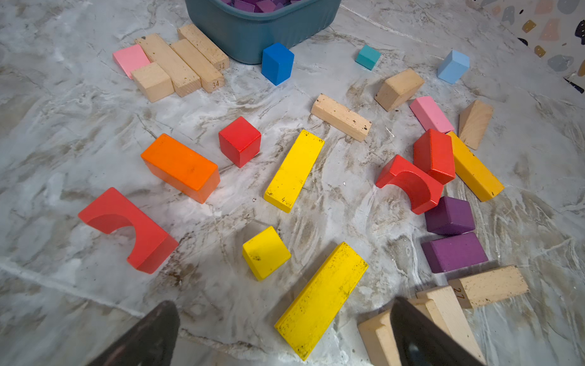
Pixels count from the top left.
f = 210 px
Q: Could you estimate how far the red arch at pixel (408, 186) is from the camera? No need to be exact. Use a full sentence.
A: The red arch at pixel (408, 186) lies at roughly 0.24 metres from the camera.
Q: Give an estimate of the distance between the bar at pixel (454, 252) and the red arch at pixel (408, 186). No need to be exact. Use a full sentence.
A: The vector from the bar at pixel (454, 252) to the red arch at pixel (408, 186) has a length of 0.07 metres.
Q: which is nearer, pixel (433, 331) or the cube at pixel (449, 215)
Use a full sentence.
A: Checking pixel (433, 331) against the cube at pixel (449, 215), the one with less depth is pixel (433, 331).
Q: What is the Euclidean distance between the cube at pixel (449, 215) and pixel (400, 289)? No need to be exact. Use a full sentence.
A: distance from the cube at pixel (449, 215) to pixel (400, 289) is roughly 0.08 metres
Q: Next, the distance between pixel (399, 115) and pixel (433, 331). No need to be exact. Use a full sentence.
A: A straight line from pixel (399, 115) to pixel (433, 331) would be 0.29 metres long.
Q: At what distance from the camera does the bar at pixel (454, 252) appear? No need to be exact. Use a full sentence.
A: The range from the camera to the bar at pixel (454, 252) is 0.21 metres.
